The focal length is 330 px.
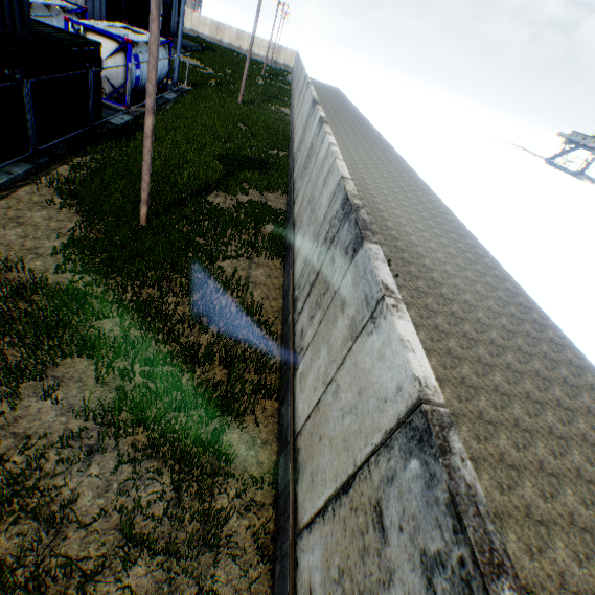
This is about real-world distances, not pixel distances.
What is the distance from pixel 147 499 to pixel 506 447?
24.3ft

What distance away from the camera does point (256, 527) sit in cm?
494

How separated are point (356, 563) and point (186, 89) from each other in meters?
29.5

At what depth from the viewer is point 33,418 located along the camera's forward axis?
16.3 feet

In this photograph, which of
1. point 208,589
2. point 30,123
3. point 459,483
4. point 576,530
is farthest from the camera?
point 30,123

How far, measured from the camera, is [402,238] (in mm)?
15378

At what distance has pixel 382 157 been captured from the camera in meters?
28.4

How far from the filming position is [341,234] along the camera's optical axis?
540 cm

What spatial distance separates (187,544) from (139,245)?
261 inches

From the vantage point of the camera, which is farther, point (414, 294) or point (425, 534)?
point (414, 294)

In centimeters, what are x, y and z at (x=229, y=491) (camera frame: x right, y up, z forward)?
(-102, -287, 506)

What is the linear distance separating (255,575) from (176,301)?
5321mm

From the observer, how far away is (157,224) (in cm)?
941

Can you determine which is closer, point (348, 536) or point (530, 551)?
point (348, 536)

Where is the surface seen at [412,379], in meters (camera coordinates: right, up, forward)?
(0.89, -0.62, 2.66)

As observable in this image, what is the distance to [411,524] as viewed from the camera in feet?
7.56

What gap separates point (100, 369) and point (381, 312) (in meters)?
5.13

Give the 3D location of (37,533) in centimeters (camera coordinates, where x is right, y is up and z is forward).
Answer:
(-304, -274, 389)

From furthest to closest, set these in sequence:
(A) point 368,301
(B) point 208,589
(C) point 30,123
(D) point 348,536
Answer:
(C) point 30,123 > (B) point 208,589 > (A) point 368,301 > (D) point 348,536

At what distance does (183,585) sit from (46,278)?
6.12 metres

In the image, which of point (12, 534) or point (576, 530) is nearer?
point (12, 534)

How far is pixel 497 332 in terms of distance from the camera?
11619mm

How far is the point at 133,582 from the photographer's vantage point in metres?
4.06
